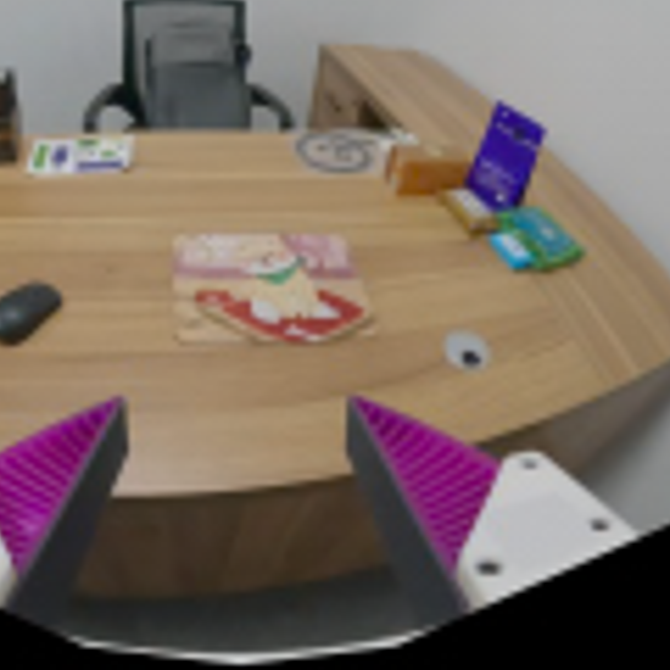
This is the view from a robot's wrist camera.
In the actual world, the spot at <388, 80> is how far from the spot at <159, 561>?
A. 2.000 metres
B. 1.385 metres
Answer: B. 1.385 metres
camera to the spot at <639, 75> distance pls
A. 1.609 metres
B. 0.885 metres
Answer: B. 0.885 metres
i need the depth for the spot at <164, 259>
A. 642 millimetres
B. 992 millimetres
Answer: A. 642 millimetres
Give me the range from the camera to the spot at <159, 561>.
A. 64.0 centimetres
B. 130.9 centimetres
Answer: A. 64.0 centimetres
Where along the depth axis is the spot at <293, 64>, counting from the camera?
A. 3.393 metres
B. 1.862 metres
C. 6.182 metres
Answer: B. 1.862 metres
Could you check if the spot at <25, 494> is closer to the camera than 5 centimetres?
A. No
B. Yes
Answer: A. No
